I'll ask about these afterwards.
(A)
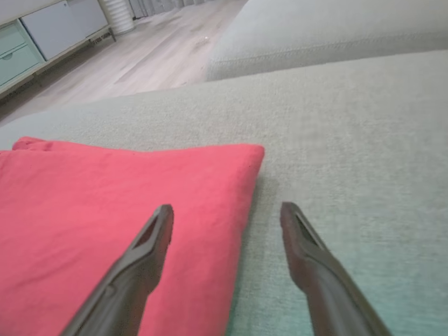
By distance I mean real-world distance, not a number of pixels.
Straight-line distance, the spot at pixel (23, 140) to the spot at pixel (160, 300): 20.4 cm.
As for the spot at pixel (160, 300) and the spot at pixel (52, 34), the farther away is the spot at pixel (52, 34).
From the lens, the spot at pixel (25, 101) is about 201.5 cm away.
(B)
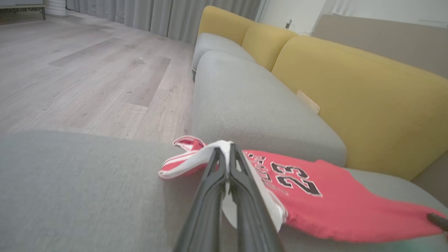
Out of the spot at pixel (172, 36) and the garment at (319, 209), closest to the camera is the garment at (319, 209).
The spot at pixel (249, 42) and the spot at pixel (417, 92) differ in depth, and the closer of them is the spot at pixel (417, 92).
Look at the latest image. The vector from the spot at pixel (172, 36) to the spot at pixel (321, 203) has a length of 364.5 cm.
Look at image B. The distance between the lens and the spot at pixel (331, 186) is 32.9 cm.
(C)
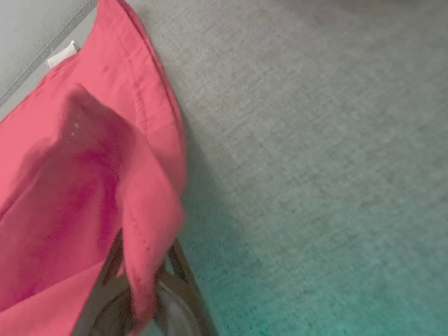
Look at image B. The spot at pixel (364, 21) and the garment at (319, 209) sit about 140.1 cm from each other.
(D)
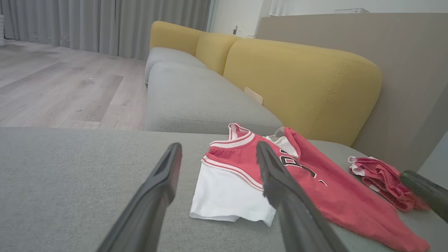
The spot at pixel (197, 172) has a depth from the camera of 32.7 cm.
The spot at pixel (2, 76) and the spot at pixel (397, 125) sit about 258.0 cm from each other.
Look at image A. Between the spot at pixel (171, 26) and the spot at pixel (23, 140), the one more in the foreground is the spot at pixel (23, 140).
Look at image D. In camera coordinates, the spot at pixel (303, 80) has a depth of 85.3 cm.
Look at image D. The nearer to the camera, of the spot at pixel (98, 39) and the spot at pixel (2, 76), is the spot at pixel (2, 76).
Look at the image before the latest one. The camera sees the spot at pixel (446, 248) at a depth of 10.1 cm.
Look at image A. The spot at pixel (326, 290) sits 6.9 cm from the camera.
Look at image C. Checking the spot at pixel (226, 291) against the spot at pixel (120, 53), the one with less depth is the spot at pixel (226, 291).
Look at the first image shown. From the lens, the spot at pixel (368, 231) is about 13.3 cm away.
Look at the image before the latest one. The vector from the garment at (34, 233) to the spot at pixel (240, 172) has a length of 8.7 cm.
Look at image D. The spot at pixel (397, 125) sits 76.8 cm from the camera.
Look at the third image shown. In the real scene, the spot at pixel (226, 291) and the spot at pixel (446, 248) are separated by 6.2 cm, point to point.
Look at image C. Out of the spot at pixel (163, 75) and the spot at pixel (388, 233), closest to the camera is the spot at pixel (388, 233).
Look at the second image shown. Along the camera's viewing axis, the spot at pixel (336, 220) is 22.9 cm out.
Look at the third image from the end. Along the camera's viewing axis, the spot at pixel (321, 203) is 26.8 cm out.
